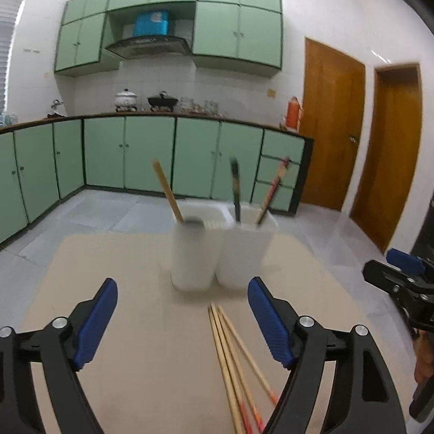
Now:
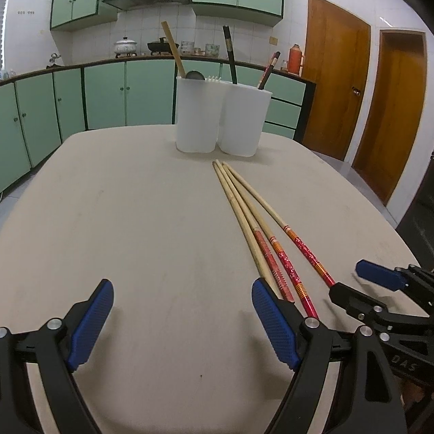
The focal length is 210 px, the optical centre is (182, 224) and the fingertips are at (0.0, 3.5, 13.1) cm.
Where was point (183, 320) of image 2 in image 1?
out of view
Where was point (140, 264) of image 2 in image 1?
out of view
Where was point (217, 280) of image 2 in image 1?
out of view
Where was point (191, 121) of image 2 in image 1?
[188, 262]
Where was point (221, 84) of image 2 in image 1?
[221, 230]
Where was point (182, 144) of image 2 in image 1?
[177, 281]
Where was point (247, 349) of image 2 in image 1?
out of view
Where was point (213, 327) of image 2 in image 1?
out of view
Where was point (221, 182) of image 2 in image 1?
[215, 340]
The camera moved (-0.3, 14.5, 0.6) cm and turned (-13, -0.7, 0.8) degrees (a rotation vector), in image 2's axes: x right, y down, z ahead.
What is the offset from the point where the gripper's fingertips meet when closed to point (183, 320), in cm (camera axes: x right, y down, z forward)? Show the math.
Match in image 1: out of view, so can't triangulate
Depth ≈ 12.8 cm
Right of the camera ≈ 0.1 cm
Down from the camera ≈ 6.3 cm
From the fingertips = (right, down, depth) − fingertips = (0.1, 6.3, 12.8) − (0.0, 3.5, 13.1) = (0.1, 2.8, -0.3) cm
Is that point where the fingertips would close? no
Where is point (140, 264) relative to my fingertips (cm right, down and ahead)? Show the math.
Match in image 1: out of view, so can't triangulate
Depth ≈ 16.0 cm
Right of the camera = (x − centre x) × depth / focal length = (140 − 182) × 16.0 / 210 = -3.2 cm
Down from the camera = (y − centre y) × depth / focal length = (264 − 224) × 16.0 / 210 = 3.0 cm
From the fingertips = (right, down, depth) − fingertips = (-3.2, 3.0, 16.0) − (0.0, 3.5, 13.1) = (-3.2, -0.5, 2.9) cm
Is that point where the fingertips would close? no
